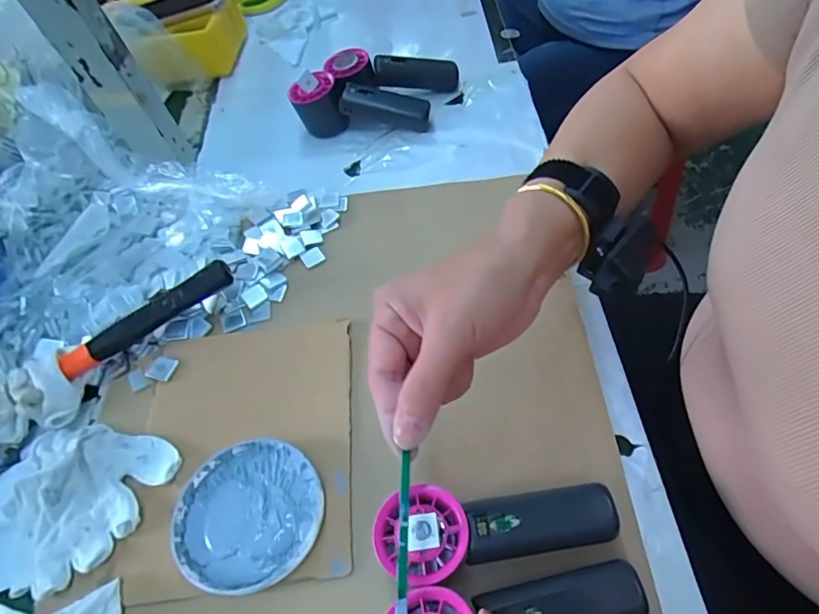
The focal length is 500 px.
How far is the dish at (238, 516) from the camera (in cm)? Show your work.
Edge pixels: (248, 440), (248, 594)
Physical size ≈ 10.9 cm
Size in pixels = 594 - 440 = 154 px
Depth = focal length · physical size / size in pixels = 500 · 10.9 / 154 = 35.4 cm
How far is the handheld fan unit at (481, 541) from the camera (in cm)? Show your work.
Edge pixels: (373, 549), (609, 491)
Physical size ≈ 16.0 cm
Size in pixels = √((609 - 373)² + (549 - 491)²) = 243 px
Depth = focal length · physical size / size in pixels = 500 · 16.0 / 243 = 32.9 cm
